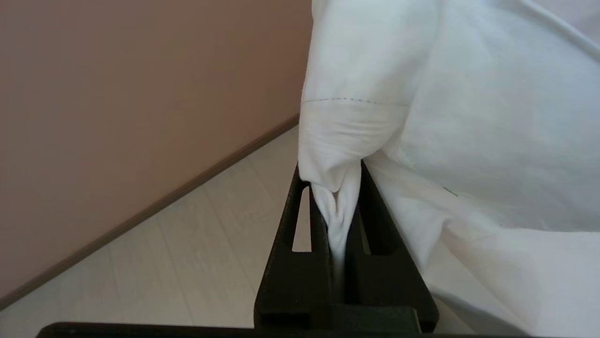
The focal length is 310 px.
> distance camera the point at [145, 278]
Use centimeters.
Roughly 104.5 cm from the viewpoint.
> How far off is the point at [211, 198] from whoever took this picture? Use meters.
It's roughly 1.159 m from the lens.
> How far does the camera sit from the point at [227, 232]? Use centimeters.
It's 107.0 cm away.
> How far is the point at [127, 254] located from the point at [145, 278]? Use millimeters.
Roughly 143 mm in a straight line.
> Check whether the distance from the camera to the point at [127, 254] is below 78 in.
Yep.
